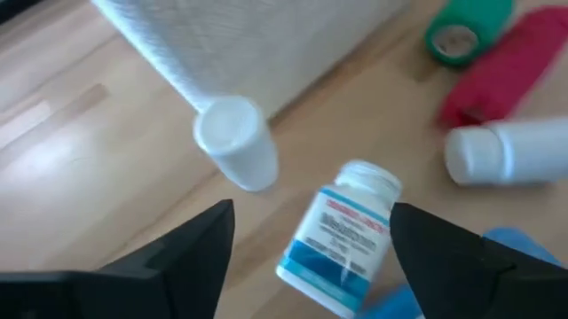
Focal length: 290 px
Depth aside, aligning with the small white bottle near (235,142) needs a move of 3.6 centimetres to the left and 1.5 centimetres up.
The up/down move of the end effector in its own frame that lines it up with the blue-labelled pill bottle near (342,235) is 3.6 centimetres down.
Relative to my fingers, the blue-labelled pill bottle near (342,235) is on my right.
The along-axis distance from the fingertips to the blue-labelled pill bottle near (342,235) works out to 3.8 centimetres.
Moving straight along its axis, the tool tip reaches the level of the small white bottle near (235,142) after 4.3 centimetres.
